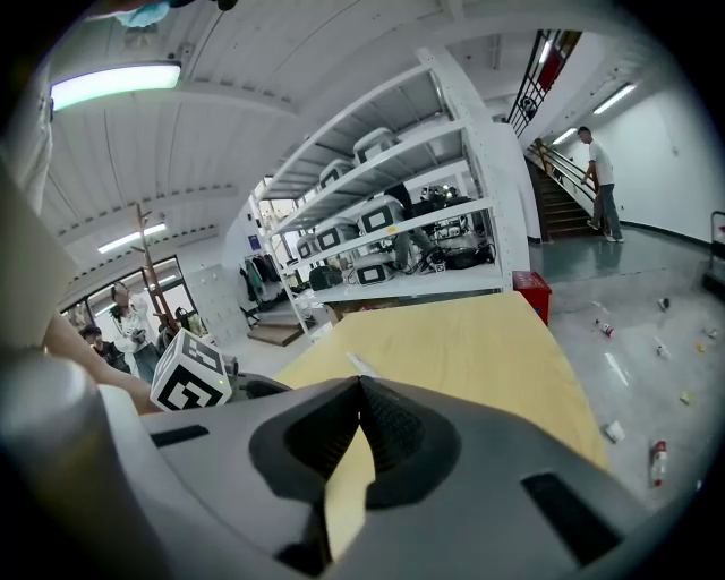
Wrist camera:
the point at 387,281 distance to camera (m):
1.38
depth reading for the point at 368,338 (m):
0.46
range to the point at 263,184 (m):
4.09
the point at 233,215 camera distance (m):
3.00
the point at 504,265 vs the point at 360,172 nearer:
point at 504,265
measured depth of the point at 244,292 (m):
3.93
